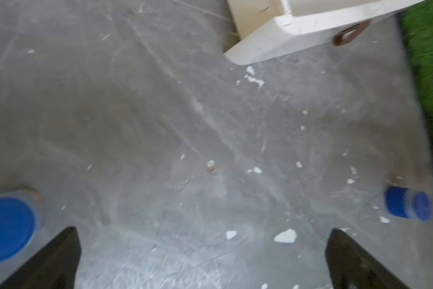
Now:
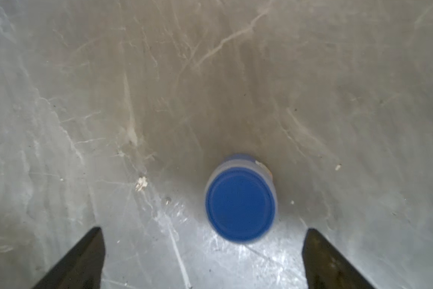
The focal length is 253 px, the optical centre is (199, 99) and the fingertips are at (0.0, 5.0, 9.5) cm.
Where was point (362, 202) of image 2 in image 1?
[111, 182]
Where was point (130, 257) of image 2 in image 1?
out of view
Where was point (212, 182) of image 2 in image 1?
out of view
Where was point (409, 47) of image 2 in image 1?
[112, 76]
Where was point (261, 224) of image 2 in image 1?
[22, 239]
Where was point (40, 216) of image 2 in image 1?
out of view
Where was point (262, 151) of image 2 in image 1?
[25, 180]
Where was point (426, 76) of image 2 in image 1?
[125, 91]
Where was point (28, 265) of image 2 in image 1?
out of view
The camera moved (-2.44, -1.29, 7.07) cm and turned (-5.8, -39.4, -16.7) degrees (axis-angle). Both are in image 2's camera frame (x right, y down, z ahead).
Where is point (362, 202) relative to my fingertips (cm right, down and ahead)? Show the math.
Same point in image 1: (111, 182)
Lens distortion: small
Without the rotation = (111, 182) rotated by (5.8, 39.4, 16.7) degrees = (273, 151)
Parallax in x = 273 - 362 = -89 px
Pixels from centre = 273 - 199 = 74 px
Depth = (focal length * move right - pixels from centre * move ahead) / parallax = (253 * (-2.44) - 74 * 7.07) / (-89) = (-617.32 - 523.18) / (-89) = -1140.5 / (-89) = 12.8 cm
Right of the camera ~ 8.3 cm
Down from the camera ~ 4.9 cm
Offset = (right, down, depth) - fingertips = (8.3, 4.9, 12.8) - (0.0, 5.0, 9.5) = (8.3, -0.1, 3.3) cm
Would the fingertips close on that exact spot? no
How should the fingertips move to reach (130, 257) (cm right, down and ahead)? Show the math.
Same point in image 1: out of view, so can't triangulate
Estimated depth ~ 16.1 cm
Right of the camera ~ -4.4 cm
Down from the camera ~ 9.5 cm
Offset = (right, down, depth) - fingertips = (-4.4, 9.5, 16.1) - (0.0, 5.0, 9.5) = (-4.4, 4.5, 6.6) cm
Would the fingertips close on that exact spot? no
